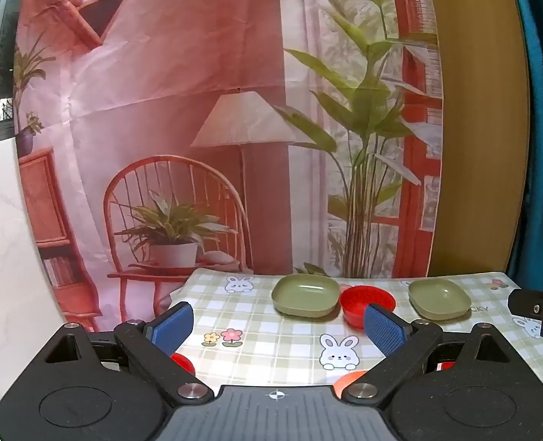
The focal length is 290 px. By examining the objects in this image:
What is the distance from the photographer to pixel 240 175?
689 millimetres

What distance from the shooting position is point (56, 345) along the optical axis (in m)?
0.069

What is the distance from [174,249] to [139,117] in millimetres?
381

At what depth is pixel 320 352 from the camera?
0.482m

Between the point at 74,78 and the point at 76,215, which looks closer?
the point at 74,78

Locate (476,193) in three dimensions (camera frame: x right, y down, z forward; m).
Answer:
(0.573, -0.084, 0.652)

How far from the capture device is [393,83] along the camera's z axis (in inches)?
22.74

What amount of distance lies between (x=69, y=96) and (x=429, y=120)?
0.946m

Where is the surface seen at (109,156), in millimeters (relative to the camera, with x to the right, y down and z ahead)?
(-426, -174, 659)

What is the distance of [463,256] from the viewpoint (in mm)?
712

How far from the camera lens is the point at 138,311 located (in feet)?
2.720

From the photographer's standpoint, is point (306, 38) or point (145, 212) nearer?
point (306, 38)

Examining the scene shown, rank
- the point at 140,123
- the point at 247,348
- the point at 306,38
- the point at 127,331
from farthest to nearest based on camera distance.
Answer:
the point at 140,123, the point at 306,38, the point at 247,348, the point at 127,331

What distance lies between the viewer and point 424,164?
641mm

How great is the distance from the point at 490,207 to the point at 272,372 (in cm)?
72.9

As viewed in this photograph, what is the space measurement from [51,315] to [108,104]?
2.920ft

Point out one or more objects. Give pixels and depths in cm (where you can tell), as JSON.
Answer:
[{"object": "checked tablecloth", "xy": [283, 359], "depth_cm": 47.2}, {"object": "red bowl", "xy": [360, 305]}]

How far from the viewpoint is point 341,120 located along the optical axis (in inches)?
24.57
